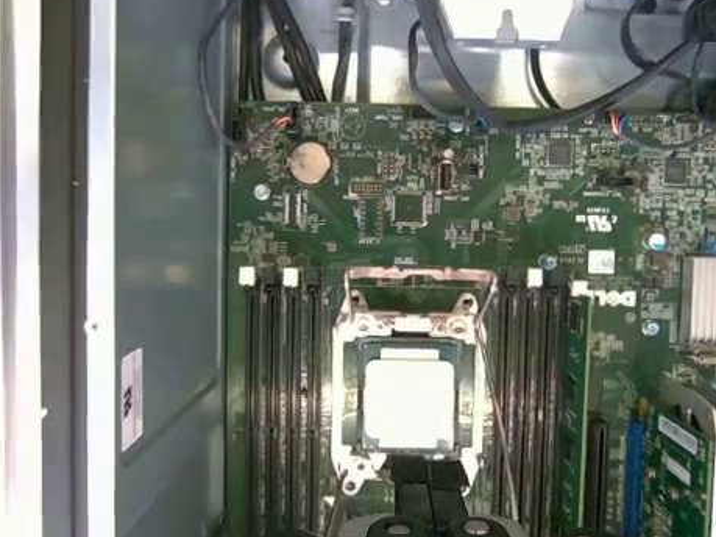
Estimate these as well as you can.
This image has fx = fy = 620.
Taking depth into account, the point at <489, 423> and the socket seen at <409, 401> are 44 millimetres apart.
Ranking the socket seen at <409, 401> and the point at <693, 503> by depth, the farther comes out as the socket seen at <409, 401>.
Measured in 3D, the distance from the point at <220, 269> to the point at <693, 503> is 235 millimetres.
From the viewpoint of this photo, the point at <17, 459> is 351 millimetres away.
The picture puts the point at <470, 475> at a depth of 315 millimetres.
The estimated depth of the point at <220, 269> from the camera is 308 millimetres.
